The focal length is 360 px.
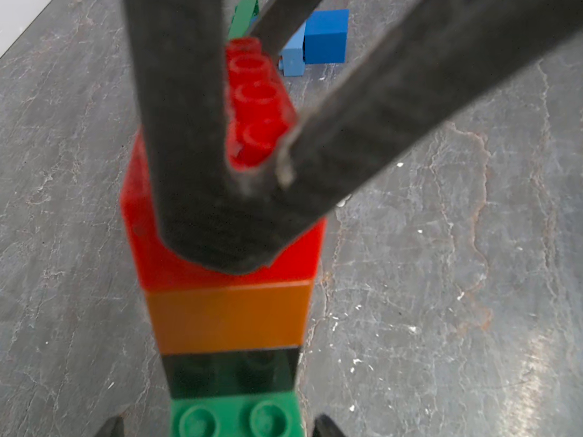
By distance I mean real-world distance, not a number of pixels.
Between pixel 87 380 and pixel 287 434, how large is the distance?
238mm

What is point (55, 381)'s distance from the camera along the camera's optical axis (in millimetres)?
251

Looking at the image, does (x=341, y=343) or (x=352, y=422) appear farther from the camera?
(x=341, y=343)

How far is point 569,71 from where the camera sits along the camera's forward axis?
35.4cm

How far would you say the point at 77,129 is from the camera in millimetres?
373

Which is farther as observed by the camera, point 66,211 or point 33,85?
point 33,85

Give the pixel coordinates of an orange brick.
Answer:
[228, 317]

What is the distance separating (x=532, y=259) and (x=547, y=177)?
6.5 centimetres

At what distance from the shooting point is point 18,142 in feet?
1.218

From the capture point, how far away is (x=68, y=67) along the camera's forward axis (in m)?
0.425

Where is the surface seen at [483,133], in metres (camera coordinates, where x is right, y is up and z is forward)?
(0.148, 0.063, 0.332)

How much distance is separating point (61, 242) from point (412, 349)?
0.996 ft

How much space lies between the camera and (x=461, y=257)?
285 millimetres

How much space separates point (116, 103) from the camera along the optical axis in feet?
1.270

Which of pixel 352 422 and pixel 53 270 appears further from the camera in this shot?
pixel 53 270

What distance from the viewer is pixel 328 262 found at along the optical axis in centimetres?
28.7

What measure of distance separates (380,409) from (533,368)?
0.092 metres

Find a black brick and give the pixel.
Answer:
(231, 373)

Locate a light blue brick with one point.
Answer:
[294,54]

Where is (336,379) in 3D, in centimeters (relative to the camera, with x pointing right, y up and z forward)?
(2.7, -10.1, 24.9)
